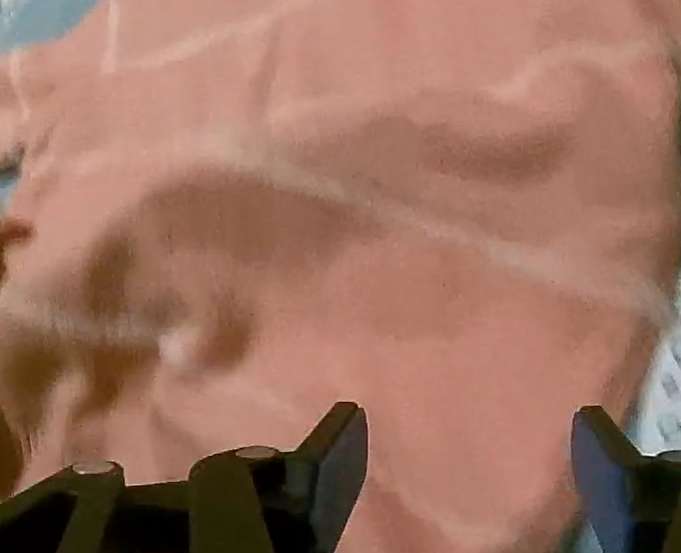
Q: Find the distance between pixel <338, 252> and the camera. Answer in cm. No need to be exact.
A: Roughly 28 cm
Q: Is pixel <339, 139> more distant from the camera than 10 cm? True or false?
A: True
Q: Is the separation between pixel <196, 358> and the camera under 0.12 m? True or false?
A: False
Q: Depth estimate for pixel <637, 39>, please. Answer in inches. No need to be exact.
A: Roughly 10 in
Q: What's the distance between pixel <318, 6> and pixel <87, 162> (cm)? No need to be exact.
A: Roughly 18 cm
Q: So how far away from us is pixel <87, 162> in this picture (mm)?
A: Roughly 453 mm
